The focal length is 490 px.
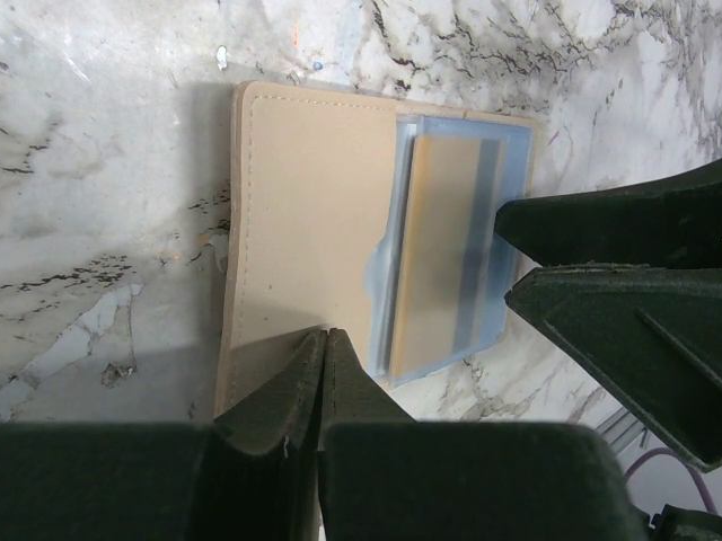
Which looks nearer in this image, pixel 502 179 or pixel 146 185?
pixel 146 185

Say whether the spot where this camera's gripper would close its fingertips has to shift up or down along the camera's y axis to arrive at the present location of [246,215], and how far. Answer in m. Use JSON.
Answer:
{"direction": "up", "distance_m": 0.034}

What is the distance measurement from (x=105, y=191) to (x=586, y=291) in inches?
5.03

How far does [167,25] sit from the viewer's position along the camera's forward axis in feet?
0.321

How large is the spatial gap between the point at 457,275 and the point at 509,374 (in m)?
0.110

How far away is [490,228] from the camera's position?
203mm

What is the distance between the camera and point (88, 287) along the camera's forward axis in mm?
100

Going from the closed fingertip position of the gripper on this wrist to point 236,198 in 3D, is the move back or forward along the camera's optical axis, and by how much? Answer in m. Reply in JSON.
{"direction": "back", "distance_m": 0.034}

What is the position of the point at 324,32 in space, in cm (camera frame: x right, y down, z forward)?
(-1.0, -6.1, 12.6)

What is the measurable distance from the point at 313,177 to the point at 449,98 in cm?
7.0

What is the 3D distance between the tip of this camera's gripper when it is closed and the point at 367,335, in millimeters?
20

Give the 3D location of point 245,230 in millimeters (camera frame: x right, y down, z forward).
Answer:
(-28, -10, 117)

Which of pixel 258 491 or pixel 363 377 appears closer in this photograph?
pixel 258 491

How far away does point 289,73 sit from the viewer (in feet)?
0.398

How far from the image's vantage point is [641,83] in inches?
12.17

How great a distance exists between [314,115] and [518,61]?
11.4cm

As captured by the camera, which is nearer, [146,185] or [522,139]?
[146,185]

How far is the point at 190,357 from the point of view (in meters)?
0.122

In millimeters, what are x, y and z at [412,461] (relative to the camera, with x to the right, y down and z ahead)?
(3, 13, 32)

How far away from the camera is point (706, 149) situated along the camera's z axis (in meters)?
0.499

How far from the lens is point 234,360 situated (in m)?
0.123

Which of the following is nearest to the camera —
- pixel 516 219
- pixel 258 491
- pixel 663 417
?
pixel 258 491

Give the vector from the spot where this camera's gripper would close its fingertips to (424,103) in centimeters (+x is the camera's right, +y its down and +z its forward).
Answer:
(3.2, -7.6, 1.3)

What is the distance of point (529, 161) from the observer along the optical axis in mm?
215

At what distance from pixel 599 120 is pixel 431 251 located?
0.536ft

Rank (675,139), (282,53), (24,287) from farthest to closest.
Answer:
(675,139) > (282,53) > (24,287)

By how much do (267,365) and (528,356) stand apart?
20.3 cm
